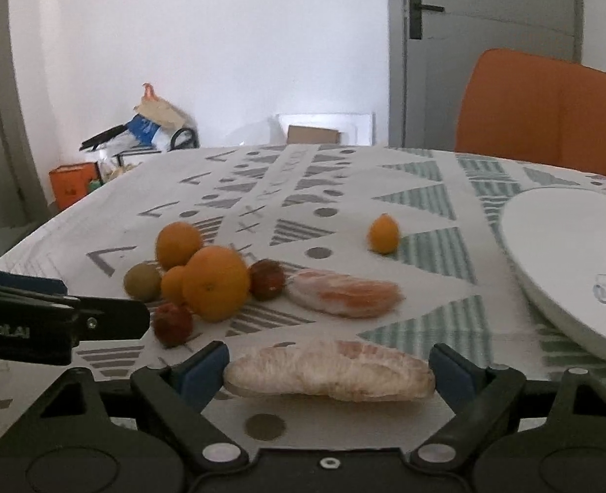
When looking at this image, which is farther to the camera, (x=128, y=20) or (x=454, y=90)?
(x=128, y=20)

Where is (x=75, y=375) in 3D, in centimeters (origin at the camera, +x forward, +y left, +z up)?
(7.8, 6.0, -3.2)

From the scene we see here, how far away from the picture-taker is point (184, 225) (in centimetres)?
25.4

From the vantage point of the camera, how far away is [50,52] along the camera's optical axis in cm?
180.6

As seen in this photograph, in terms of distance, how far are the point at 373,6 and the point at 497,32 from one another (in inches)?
21.60

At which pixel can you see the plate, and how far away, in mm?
(565, 249), 225 mm

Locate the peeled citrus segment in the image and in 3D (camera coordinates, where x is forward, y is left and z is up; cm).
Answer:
(330, 376), at (12.5, -0.9, -4.6)

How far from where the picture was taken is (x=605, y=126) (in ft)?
1.742

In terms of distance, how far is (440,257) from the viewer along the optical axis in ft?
0.813

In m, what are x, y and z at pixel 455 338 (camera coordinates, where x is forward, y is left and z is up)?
(0.183, -0.082, -0.050)

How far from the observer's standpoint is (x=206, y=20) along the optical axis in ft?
5.058

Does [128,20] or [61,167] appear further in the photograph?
[61,167]

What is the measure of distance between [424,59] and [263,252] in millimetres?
1483

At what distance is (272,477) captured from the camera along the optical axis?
0.164ft

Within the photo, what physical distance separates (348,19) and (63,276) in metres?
1.570

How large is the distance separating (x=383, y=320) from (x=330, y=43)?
1590 mm

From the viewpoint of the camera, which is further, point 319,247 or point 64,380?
point 319,247

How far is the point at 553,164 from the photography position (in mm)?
600

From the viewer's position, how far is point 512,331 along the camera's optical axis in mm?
181
